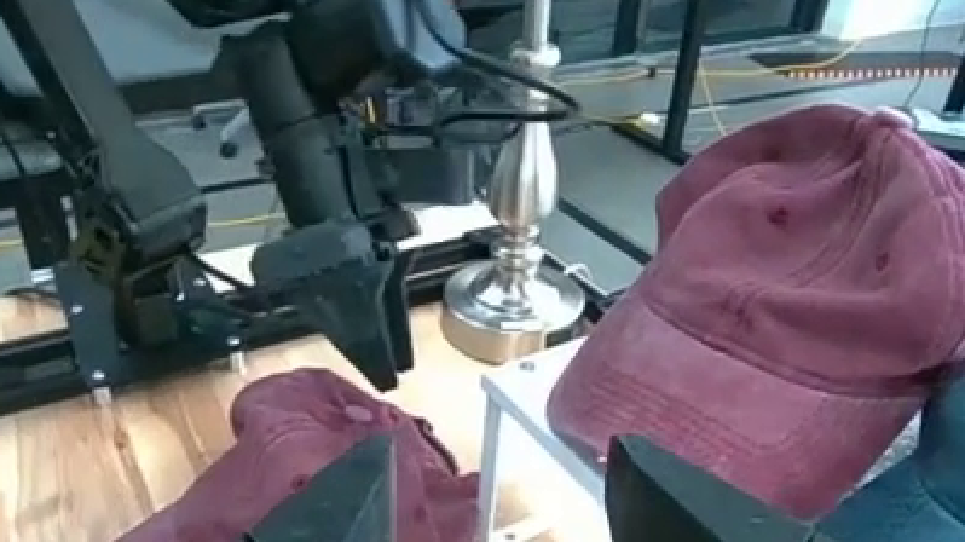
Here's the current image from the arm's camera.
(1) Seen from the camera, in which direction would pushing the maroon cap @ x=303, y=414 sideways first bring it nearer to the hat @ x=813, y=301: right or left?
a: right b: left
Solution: a
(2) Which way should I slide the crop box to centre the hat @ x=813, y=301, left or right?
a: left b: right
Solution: b
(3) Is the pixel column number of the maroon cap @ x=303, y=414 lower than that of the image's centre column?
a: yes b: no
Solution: a
